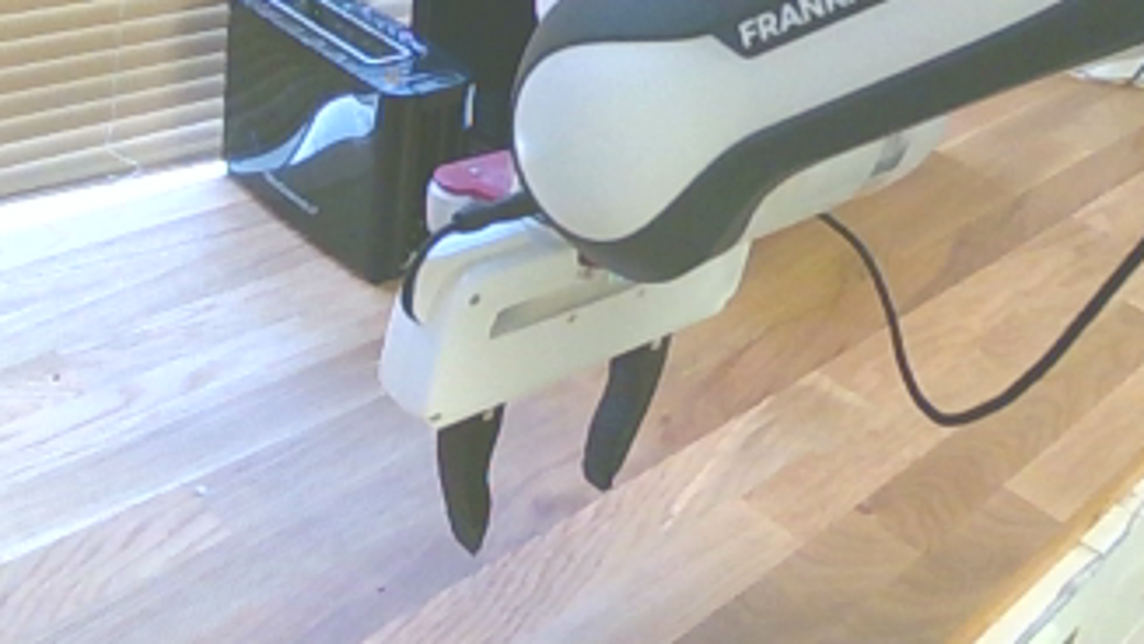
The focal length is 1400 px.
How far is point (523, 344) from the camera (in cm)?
60.1
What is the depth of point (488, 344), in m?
0.584
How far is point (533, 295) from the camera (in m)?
0.596
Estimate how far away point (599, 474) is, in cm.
71.9
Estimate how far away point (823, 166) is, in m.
0.475
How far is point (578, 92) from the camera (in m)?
0.444
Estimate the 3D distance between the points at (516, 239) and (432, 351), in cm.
5.9
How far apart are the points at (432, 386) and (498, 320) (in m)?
0.039
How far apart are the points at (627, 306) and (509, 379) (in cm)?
7.1
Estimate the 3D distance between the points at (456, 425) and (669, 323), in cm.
11.6
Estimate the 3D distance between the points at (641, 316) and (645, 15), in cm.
25.4
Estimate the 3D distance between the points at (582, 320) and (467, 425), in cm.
6.9
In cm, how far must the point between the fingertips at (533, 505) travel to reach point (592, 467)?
4.1
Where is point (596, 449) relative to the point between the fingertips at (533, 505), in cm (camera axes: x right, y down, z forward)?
3.1, -2.3, 2.2
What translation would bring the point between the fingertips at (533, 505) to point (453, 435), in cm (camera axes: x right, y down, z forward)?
-3.2, -4.9, -6.3
